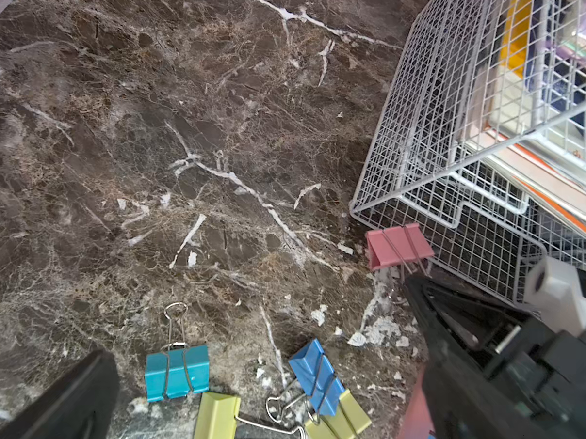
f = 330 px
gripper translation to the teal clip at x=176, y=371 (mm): left: 75, down: 155, forward: 107
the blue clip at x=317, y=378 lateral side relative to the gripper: right
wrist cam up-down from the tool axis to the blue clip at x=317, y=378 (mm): down: 182
